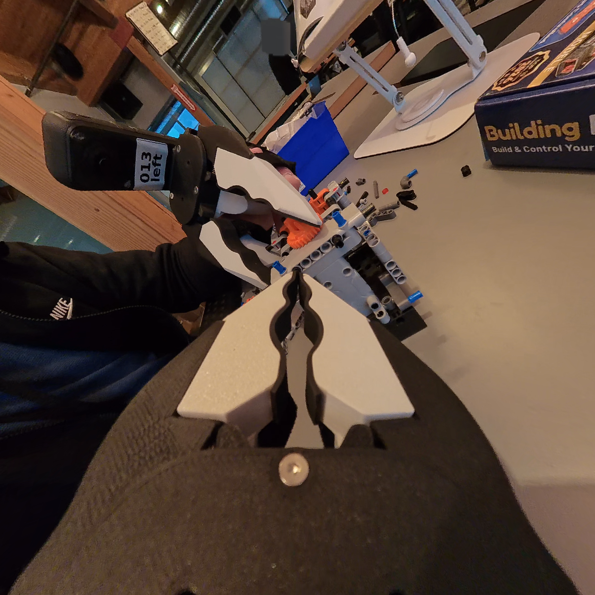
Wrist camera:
Which one is more in the foreground, the surface at [509, 423] or the surface at [406, 235]? The surface at [509, 423] is closest.
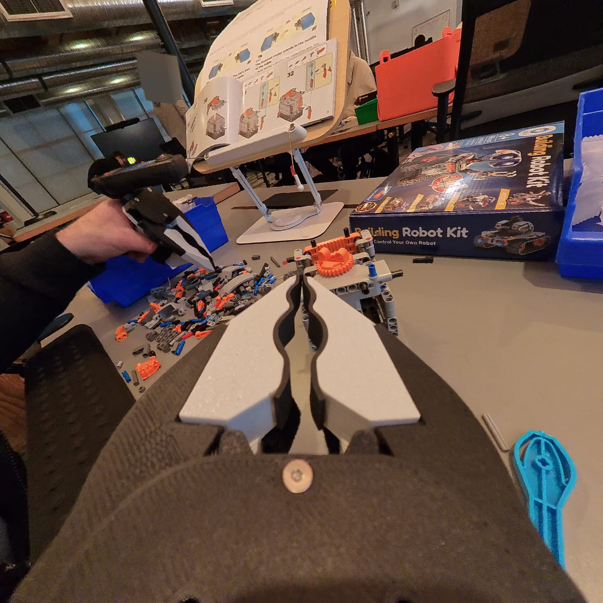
Which one is more in the foreground, the surface at [212, 312] or the surface at [283, 397]? The surface at [283, 397] is closest.
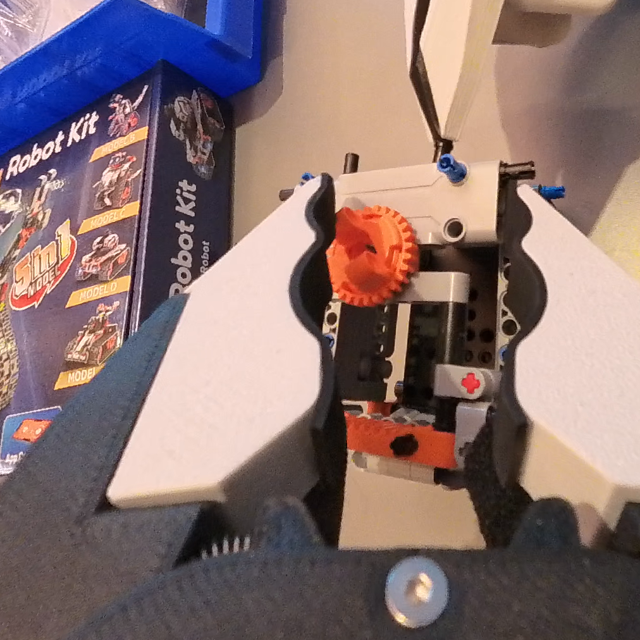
Which one is more in the foreground, the surface at [386, 100] or the surface at [539, 332]? The surface at [539, 332] is closest.
